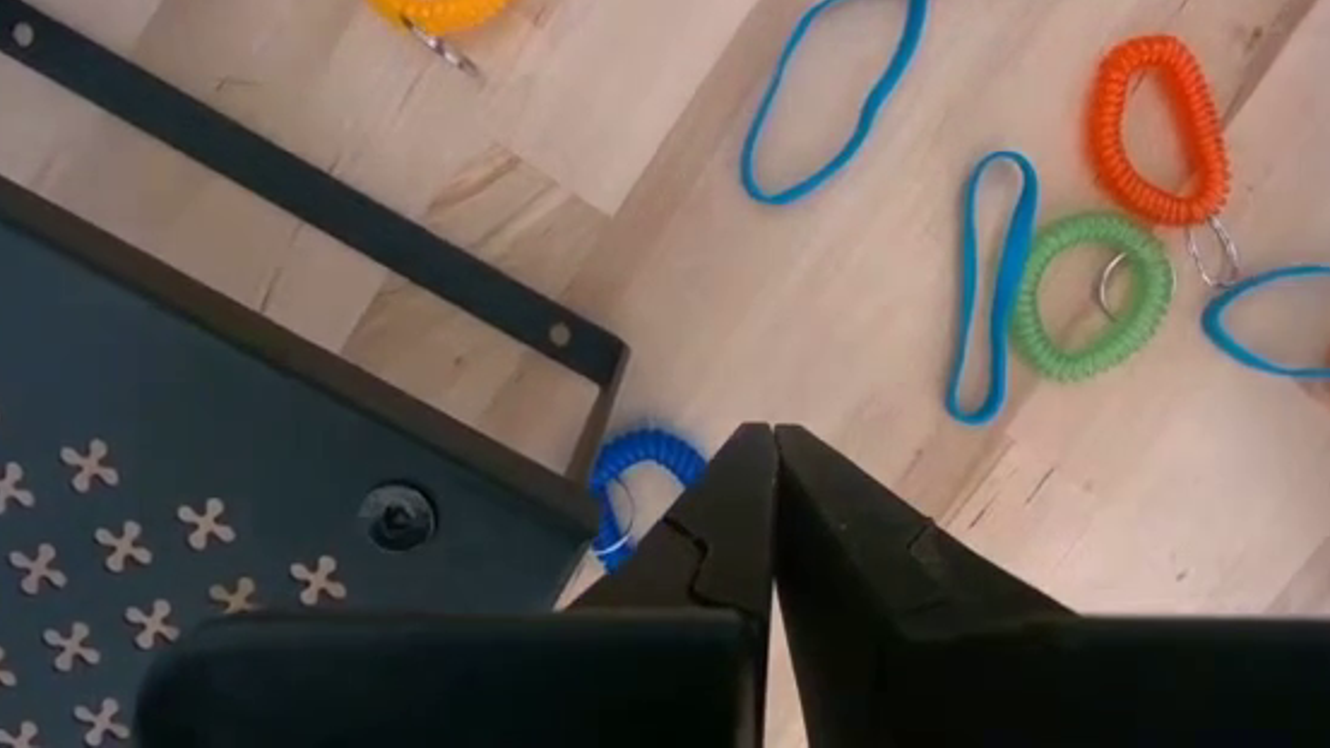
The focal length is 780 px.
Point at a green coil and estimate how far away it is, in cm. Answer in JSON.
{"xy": [1102, 229], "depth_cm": 23.4}
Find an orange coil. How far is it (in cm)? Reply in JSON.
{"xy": [1155, 51], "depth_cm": 22.6}
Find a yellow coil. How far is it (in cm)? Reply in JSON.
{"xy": [450, 13], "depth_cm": 21.2}
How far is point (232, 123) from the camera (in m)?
0.222
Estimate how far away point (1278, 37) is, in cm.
23.2
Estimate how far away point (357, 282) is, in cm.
23.0
